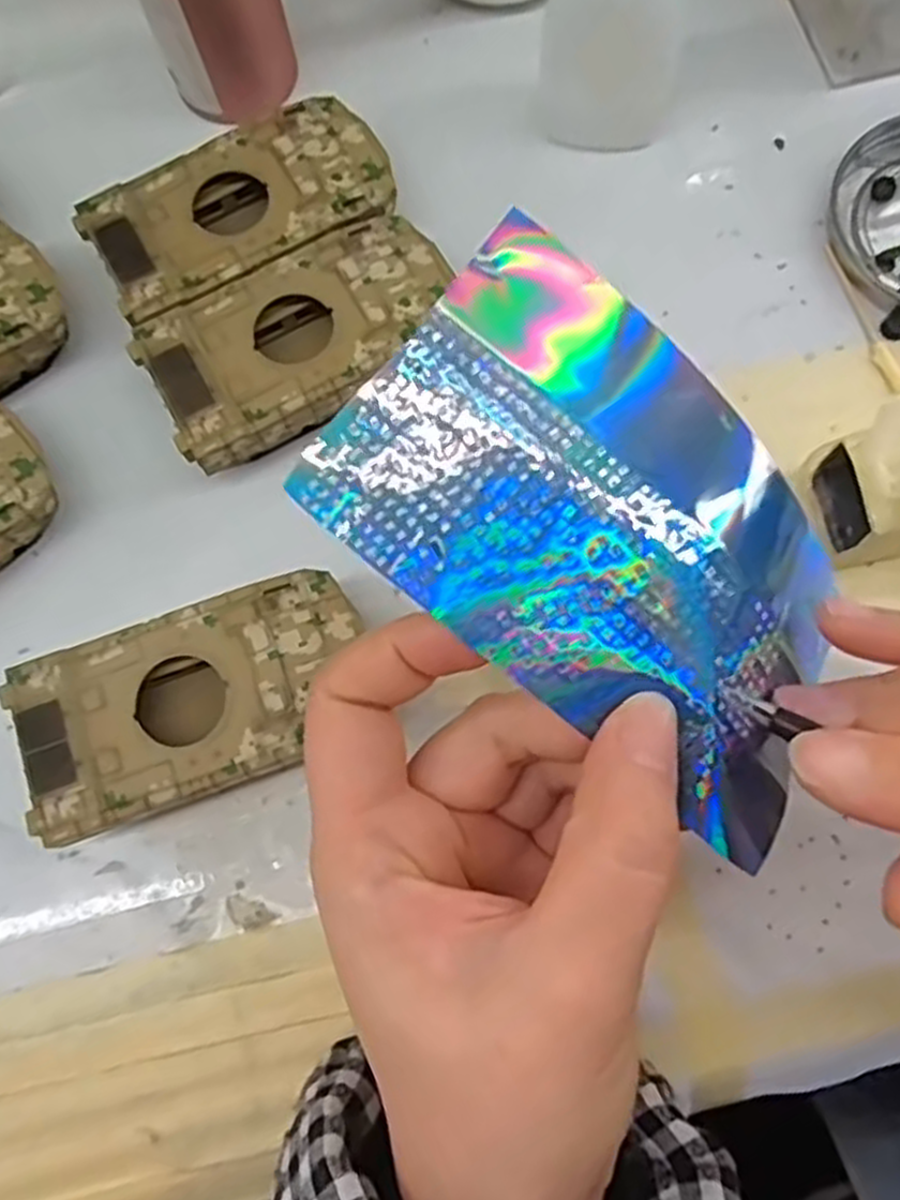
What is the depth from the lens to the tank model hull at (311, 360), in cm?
26.6
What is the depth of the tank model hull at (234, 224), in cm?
27.9
